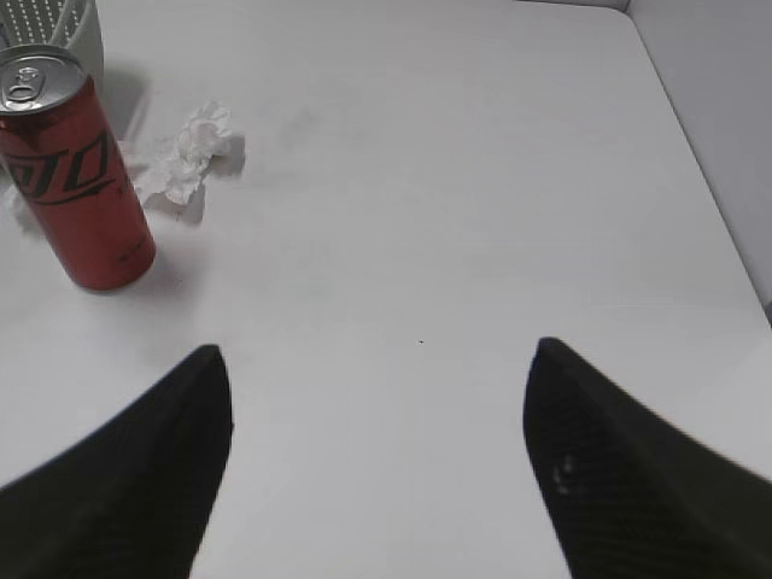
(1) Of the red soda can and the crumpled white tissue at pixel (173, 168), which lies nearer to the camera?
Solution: red soda can
